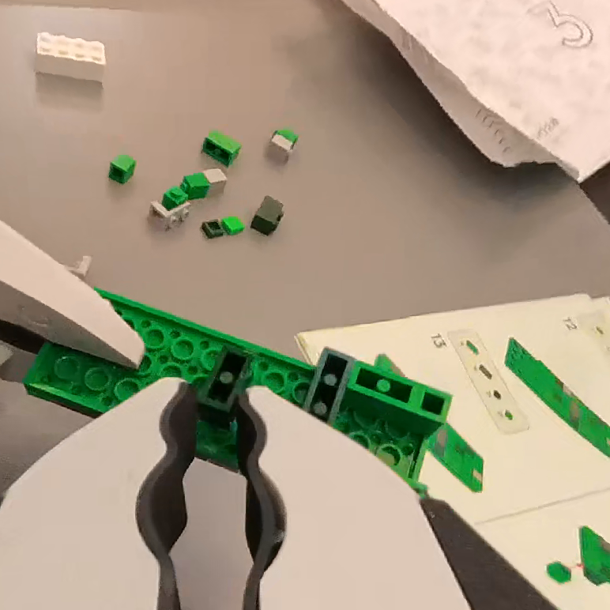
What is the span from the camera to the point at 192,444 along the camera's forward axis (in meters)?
0.116

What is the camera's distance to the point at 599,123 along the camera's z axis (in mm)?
395

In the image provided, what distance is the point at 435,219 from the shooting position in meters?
0.364

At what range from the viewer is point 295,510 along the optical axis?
89 millimetres

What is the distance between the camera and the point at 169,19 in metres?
0.397

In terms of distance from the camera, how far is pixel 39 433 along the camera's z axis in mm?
203

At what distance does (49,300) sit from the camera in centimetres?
13.8

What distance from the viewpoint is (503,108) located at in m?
0.376

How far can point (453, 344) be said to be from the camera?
1.002 feet
